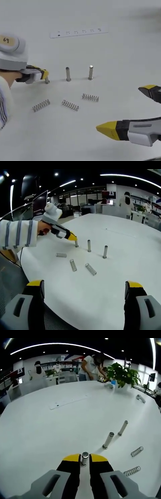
Input: Along the viewing direction, how far away is pixel (62, 434)?
[A] 21.6cm [B] 14.2cm
Output: A
Input: Along the viewing direction, how far away is pixel (27, 422)?
[A] 25.7cm [B] 13.2cm [C] 50.4cm
Output: A
Input: Along the viewing direction, how far away is the table near (78, 418)?
[A] 18.7cm [B] 27.8cm
Output: B
Input: Along the viewing direction, how far away is pixel (29, 443)?
[A] 17.7cm [B] 4.1cm [C] 8.5cm
Output: A
Input: Along the viewing direction, how far away is pixel (124, 438)?
[A] 10.4cm [B] 5.6cm [C] 36.9cm [D] 19.6cm
Output: D
Input: Along the viewing direction, how far away is pixel (83, 458)?
[A] 20.5cm [B] 10.9cm
Output: B
Input: how about pixel (38, 458), is it farther than 35cm from the camera
[A] Yes [B] No
Output: B
Input: What depth does the camera see pixel (70, 442) at?
[A] 10.9cm [B] 19.4cm [C] 61.2cm [D] 34.4cm
Output: B
